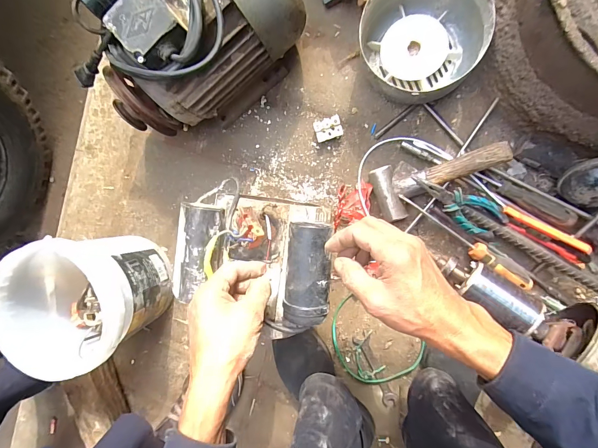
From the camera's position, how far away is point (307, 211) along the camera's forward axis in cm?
42.6

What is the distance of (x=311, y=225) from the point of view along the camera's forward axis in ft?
1.206

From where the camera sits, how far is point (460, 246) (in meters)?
0.548

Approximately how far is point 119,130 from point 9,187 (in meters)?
0.389

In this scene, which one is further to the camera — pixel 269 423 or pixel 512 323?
pixel 269 423

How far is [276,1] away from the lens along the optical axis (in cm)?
41.4

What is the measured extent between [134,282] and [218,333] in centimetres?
28.0

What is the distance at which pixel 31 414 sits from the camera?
2.473 ft

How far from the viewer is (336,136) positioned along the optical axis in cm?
54.9

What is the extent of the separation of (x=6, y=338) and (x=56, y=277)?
0.122 meters

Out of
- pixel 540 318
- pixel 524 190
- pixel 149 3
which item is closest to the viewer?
pixel 149 3

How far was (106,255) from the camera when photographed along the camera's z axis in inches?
19.52

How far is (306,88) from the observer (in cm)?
56.1

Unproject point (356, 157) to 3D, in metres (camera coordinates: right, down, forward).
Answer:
(0.101, -0.116, 0.558)

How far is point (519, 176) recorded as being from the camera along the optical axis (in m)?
0.512

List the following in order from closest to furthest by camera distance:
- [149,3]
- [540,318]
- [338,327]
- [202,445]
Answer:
1. [202,445]
2. [149,3]
3. [540,318]
4. [338,327]

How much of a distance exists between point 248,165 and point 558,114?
480 millimetres

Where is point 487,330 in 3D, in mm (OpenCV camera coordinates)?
(161, 92, 273)

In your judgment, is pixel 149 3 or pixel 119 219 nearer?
pixel 149 3

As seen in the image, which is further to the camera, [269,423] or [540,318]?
[269,423]

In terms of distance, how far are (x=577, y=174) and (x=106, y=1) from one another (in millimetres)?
672

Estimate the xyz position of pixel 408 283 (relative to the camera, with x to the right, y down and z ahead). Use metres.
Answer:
(0.094, 0.051, 0.275)

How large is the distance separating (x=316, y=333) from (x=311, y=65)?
18.89 inches
